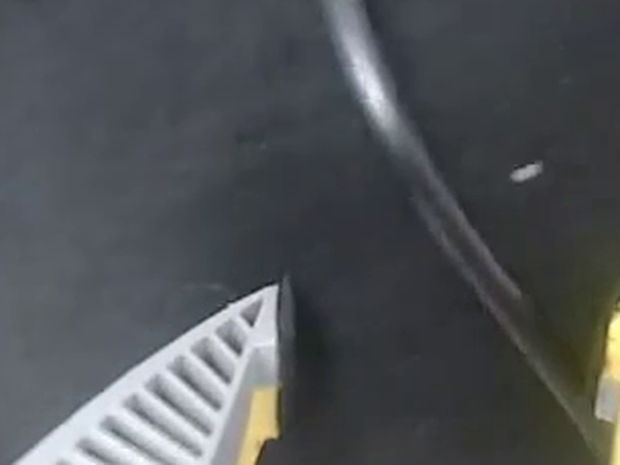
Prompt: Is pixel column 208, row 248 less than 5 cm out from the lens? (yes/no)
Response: No

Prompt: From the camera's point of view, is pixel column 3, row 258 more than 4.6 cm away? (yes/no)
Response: Yes

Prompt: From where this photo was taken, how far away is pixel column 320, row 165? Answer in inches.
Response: 4.4 in

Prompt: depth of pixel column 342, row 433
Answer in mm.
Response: 120 mm

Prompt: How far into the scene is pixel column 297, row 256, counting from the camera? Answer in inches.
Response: 4.5 in

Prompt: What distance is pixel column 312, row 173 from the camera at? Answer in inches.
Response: 4.4 in

